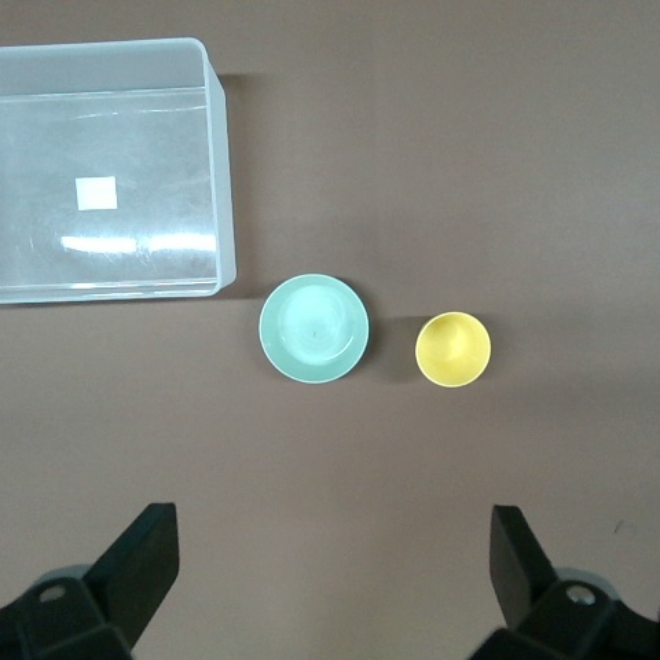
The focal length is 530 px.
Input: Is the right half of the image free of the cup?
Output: No.
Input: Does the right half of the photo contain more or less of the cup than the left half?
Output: More.
